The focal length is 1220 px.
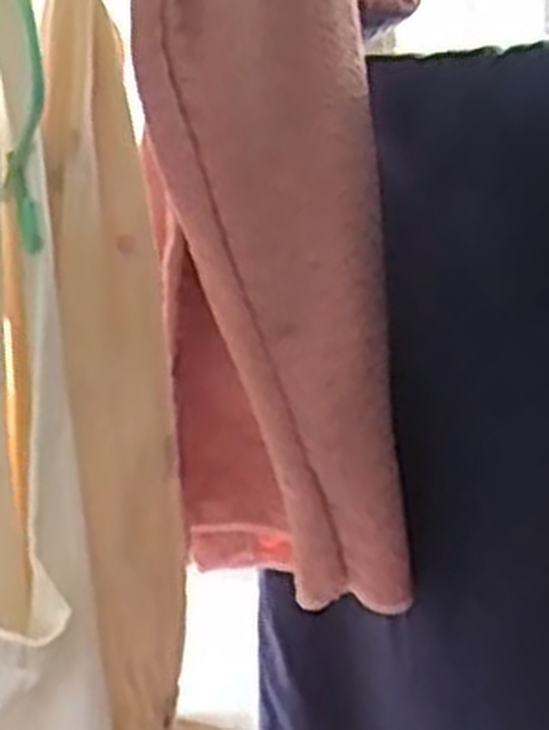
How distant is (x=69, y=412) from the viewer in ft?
1.200

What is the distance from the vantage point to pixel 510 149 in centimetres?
41.9

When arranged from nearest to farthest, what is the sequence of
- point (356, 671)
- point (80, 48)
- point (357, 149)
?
point (80, 48) → point (357, 149) → point (356, 671)

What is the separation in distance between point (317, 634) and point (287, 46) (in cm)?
25.3

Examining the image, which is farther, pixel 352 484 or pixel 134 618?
pixel 352 484

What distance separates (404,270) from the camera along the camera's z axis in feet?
1.536

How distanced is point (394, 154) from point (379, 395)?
93 millimetres

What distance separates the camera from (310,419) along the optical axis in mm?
440

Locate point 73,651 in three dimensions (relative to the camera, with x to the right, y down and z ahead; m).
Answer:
(-0.061, 0.085, 0.378)

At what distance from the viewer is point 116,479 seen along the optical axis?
380 mm

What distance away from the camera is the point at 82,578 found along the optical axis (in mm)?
373

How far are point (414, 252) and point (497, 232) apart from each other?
4.1 cm

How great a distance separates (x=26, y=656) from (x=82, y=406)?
0.235ft

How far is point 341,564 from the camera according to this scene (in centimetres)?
46.2

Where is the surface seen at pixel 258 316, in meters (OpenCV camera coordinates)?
(-0.006, -0.017, 0.433)

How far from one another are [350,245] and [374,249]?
1.5 centimetres

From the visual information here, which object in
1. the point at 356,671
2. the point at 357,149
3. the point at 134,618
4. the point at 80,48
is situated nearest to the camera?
the point at 80,48

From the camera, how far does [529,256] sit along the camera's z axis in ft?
1.383

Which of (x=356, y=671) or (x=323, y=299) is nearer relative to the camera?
(x=323, y=299)

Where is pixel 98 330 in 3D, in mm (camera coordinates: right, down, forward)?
(-54, -11, 373)

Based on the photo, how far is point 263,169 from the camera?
0.423 m

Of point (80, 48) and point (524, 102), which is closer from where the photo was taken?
point (80, 48)

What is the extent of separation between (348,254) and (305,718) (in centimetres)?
22.3
